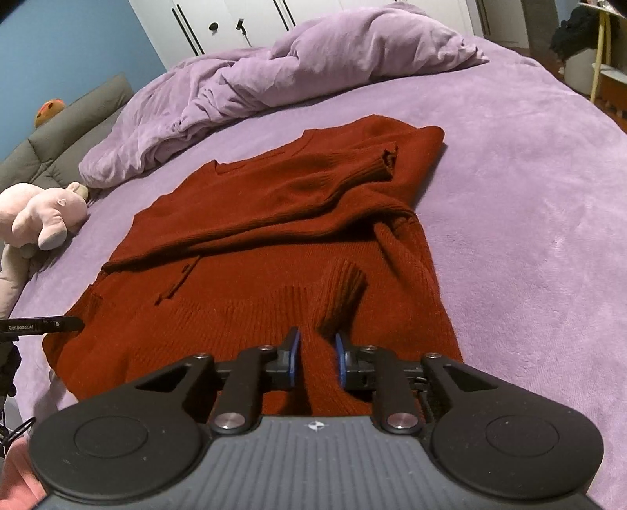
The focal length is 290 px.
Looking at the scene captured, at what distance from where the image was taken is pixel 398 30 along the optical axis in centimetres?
39.8

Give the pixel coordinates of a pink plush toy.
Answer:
[43,220]

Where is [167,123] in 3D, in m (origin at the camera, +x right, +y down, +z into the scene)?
(-0.440, -0.420, 0.708)

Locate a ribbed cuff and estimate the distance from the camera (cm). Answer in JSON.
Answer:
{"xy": [345, 294], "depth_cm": 14.9}

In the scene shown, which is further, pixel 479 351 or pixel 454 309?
pixel 454 309

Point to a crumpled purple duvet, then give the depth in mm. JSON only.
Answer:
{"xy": [274, 71], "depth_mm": 513}

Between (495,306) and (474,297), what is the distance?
14 mm

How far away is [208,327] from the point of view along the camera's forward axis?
0.178 metres

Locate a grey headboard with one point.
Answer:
(63,133)

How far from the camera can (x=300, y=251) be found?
8.89 inches

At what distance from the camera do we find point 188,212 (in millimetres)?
336

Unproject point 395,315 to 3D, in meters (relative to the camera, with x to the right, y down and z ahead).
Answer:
(0.040, 0.025, 0.142)

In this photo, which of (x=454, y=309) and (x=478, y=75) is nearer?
(x=454, y=309)

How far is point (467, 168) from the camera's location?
8.83 inches

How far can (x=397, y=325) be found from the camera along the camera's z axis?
0.448 ft

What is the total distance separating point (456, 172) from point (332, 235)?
0.413 ft

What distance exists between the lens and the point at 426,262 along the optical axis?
16.5 cm

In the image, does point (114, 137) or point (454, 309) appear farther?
point (114, 137)

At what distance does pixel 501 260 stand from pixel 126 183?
1.081 meters

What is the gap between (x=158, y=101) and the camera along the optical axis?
942 mm

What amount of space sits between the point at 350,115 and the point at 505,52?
47.1 cm
